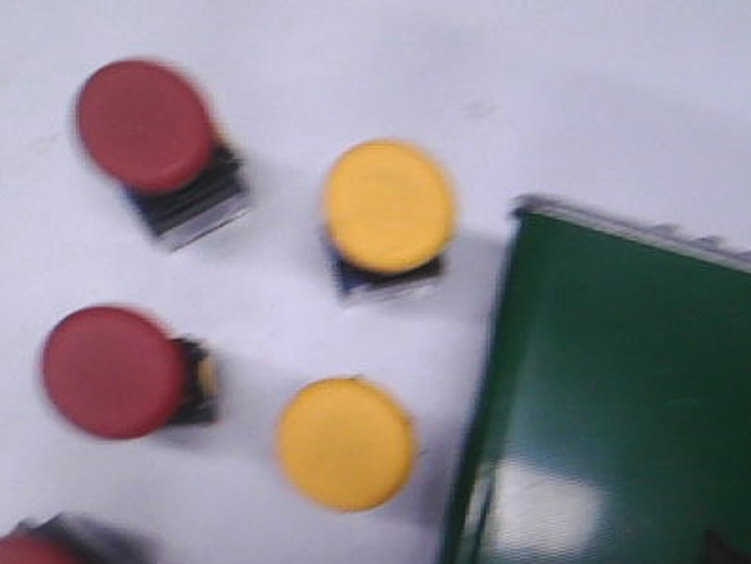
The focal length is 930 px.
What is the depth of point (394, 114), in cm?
34.0
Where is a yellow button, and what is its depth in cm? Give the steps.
Pixel: (345, 440)
Endpoints: (279, 444), (415, 444)
Size in pixels = 415 - 279 = 136 px
True size ≈ 3.8 cm
Depth = focal length * true size / size in pixels = 930 * 3.8 / 136 = 26.0 cm
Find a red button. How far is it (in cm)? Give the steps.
Pixel: (146, 131)
Endpoints: (94, 74), (195, 175)
Size in pixels = sqrt((195 - 94)^2 + (175 - 74)^2) = 143 px
True size ≈ 3.9 cm
Depth = focal length * true size / size in pixels = 930 * 3.9 / 143 = 25.4 cm
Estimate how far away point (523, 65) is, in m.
0.345
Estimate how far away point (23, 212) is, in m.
0.328
